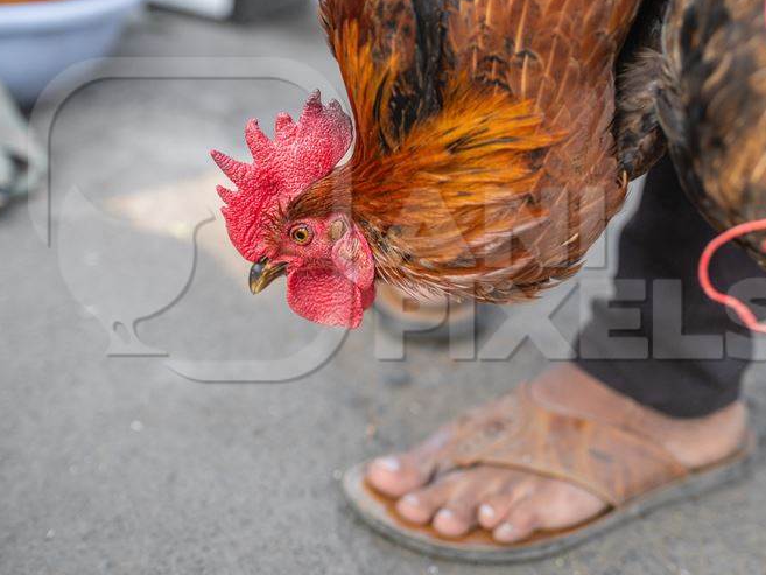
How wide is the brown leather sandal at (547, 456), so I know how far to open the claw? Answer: 10.5 centimetres
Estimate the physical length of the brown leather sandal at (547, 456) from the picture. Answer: 25.0 centimetres
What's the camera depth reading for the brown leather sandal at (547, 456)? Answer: 77.6 centimetres
